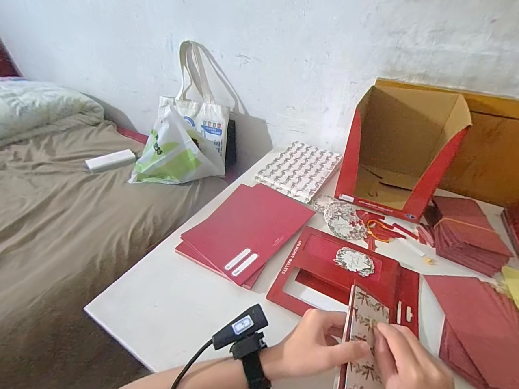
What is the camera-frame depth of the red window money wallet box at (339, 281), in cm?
44.5
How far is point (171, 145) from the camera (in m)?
0.76
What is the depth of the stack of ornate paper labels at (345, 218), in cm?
57.7
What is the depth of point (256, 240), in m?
0.54
